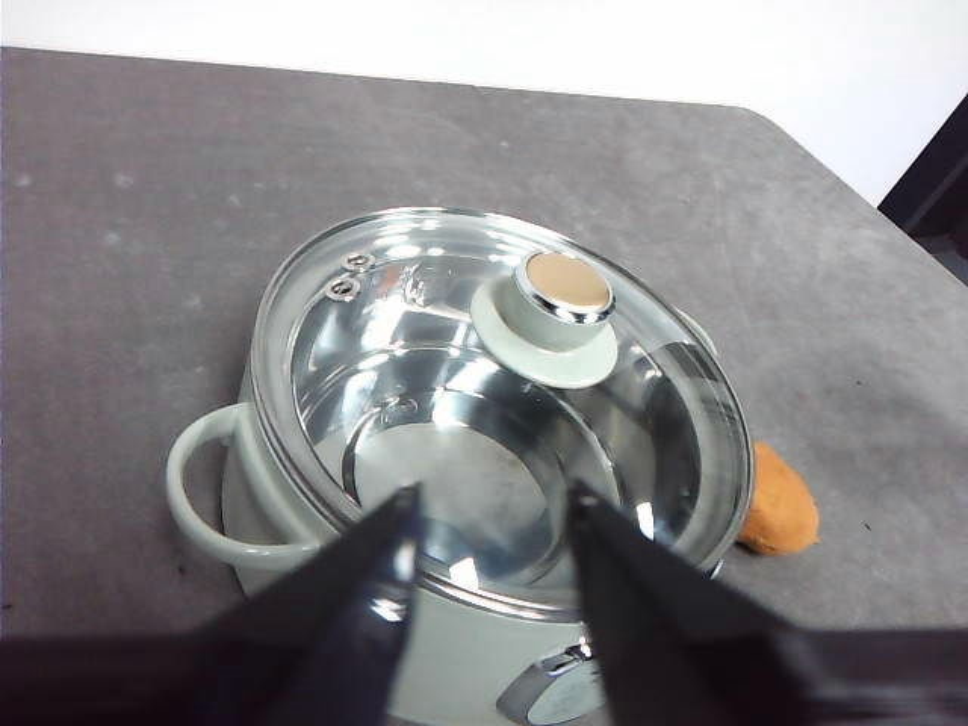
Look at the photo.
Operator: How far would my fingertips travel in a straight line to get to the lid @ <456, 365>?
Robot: 29.2 cm
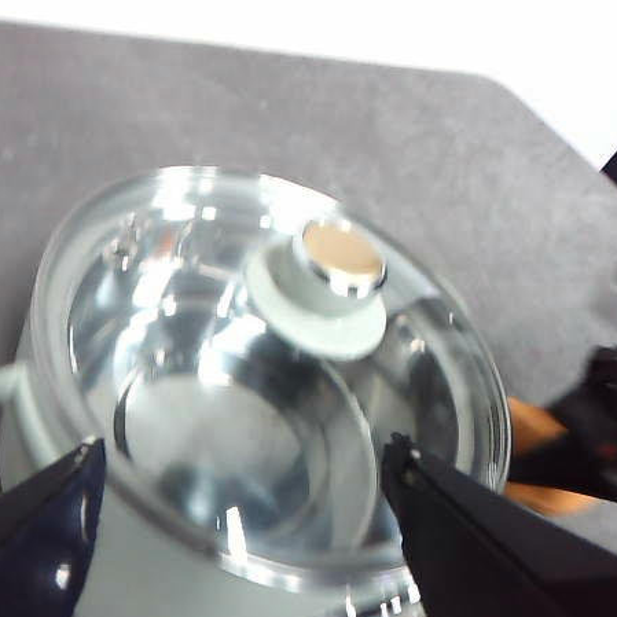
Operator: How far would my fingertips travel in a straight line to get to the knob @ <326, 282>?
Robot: 13.9 cm
